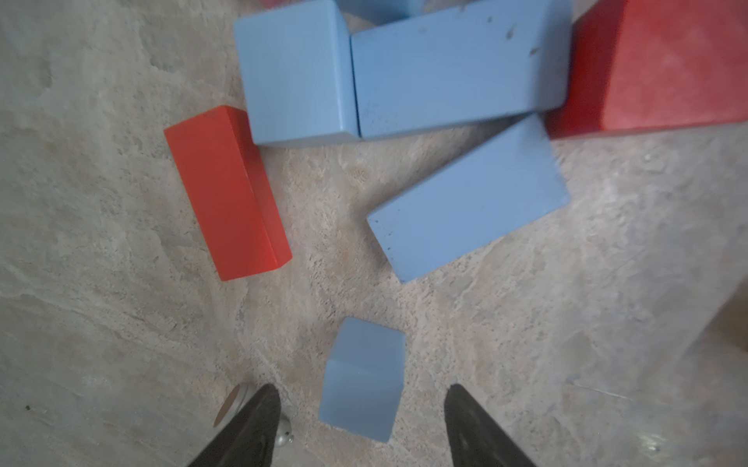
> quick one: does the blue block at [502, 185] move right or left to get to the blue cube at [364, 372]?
left
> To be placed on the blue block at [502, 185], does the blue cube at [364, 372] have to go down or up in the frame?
up
